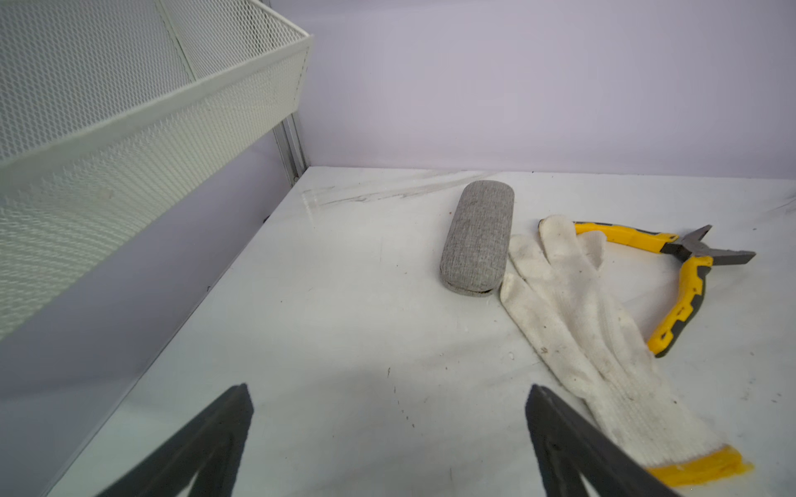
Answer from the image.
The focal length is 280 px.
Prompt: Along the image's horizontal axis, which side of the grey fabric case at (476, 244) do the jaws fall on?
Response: Left.

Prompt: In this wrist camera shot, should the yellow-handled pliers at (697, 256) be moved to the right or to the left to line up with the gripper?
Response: Left.

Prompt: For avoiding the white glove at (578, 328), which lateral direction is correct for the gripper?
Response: Left.

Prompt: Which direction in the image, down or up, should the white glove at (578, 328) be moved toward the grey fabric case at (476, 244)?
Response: Up.

